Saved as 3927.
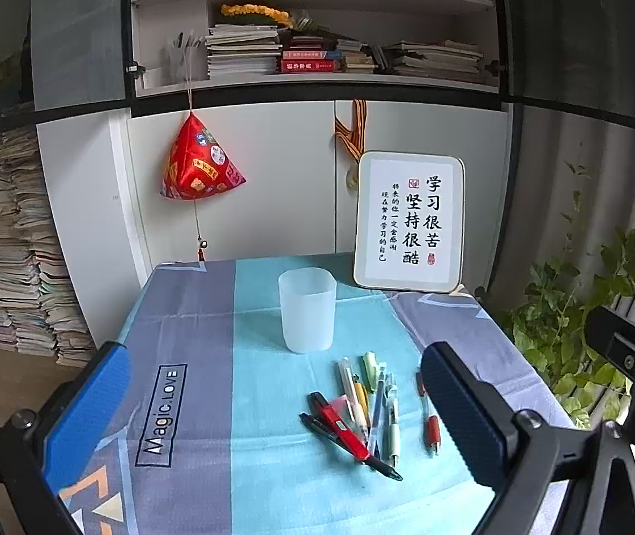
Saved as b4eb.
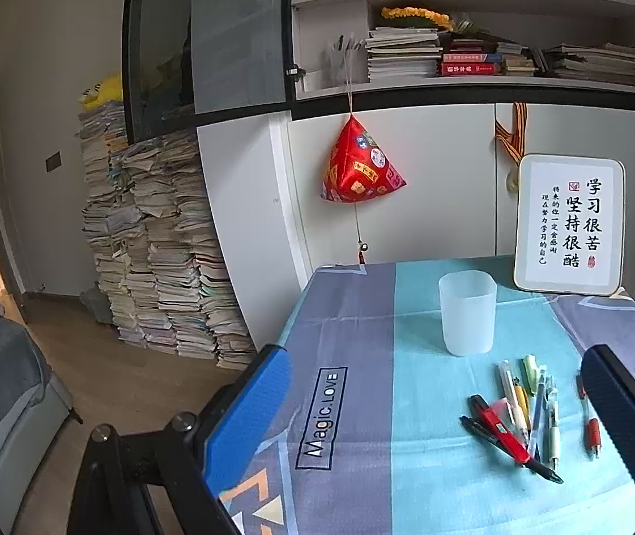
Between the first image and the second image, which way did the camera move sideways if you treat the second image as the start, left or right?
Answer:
right
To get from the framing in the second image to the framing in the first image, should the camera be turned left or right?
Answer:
right
